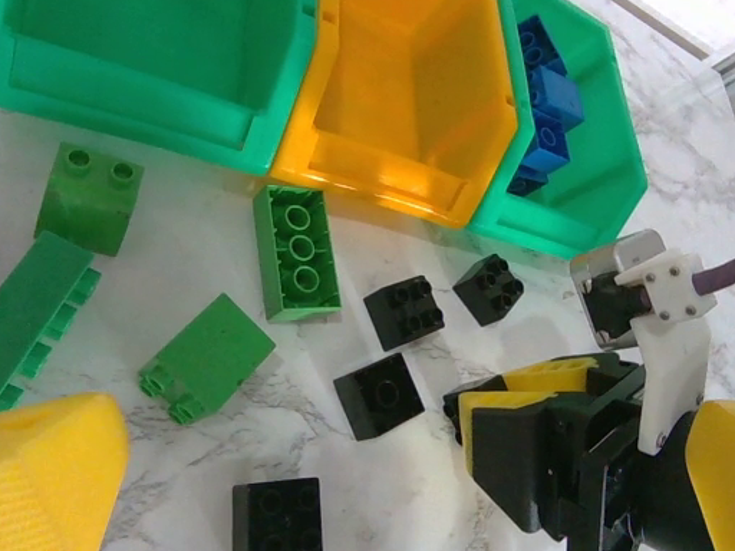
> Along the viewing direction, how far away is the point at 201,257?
26.9 cm.
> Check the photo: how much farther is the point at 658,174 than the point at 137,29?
25.3 cm.
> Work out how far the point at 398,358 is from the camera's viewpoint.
28.1 cm.
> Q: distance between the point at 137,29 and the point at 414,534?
29.0 cm.
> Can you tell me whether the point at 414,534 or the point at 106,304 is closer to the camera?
The point at 106,304.
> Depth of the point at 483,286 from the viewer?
33.1 cm.
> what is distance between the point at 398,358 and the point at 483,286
8.1 cm.
